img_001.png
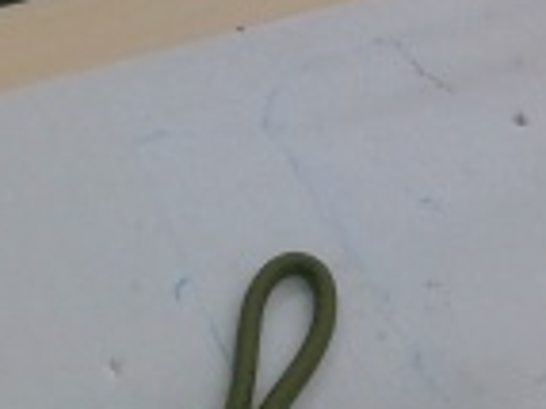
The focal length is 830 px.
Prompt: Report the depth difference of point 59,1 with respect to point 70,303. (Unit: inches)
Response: Approximately 5.1 inches

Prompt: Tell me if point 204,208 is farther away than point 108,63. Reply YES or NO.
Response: NO

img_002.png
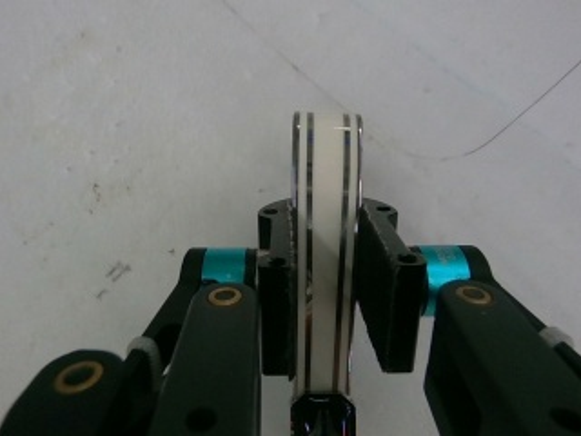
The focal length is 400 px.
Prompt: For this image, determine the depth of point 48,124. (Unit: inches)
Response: Approximately 6.3 inches

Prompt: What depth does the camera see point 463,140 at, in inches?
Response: Approximately 5.3 inches

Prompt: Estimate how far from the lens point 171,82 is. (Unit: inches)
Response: Approximately 6.2 inches

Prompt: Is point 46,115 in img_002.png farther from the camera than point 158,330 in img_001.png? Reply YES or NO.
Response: NO

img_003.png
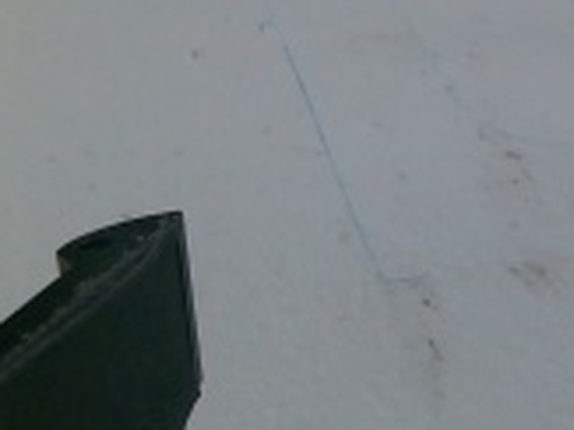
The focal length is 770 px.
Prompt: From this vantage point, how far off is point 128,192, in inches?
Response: Approximately 9.2 inches

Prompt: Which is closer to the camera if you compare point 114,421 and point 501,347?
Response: Point 114,421

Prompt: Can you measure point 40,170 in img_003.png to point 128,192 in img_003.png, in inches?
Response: Approximately 1.0 inches

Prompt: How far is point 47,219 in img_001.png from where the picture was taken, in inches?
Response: Approximately 11.5 inches

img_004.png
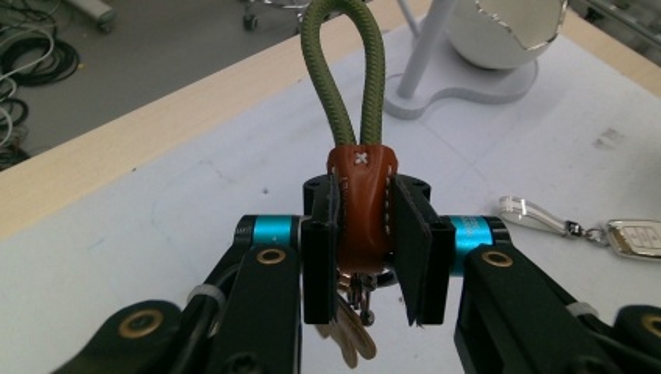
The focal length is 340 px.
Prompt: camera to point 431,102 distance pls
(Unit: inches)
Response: Approximately 15.7 inches

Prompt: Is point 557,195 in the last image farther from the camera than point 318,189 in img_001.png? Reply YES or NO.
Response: YES

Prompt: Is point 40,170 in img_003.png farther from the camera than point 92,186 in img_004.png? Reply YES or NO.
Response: NO

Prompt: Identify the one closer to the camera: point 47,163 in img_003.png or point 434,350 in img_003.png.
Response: Point 434,350 in img_003.png

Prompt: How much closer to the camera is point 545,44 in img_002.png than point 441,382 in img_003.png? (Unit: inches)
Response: 1.6 inches

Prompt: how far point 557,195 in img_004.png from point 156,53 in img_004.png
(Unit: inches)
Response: Approximately 53.0 inches

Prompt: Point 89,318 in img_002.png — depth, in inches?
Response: Approximately 5.4 inches

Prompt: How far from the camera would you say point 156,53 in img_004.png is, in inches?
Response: Approximately 48.9 inches

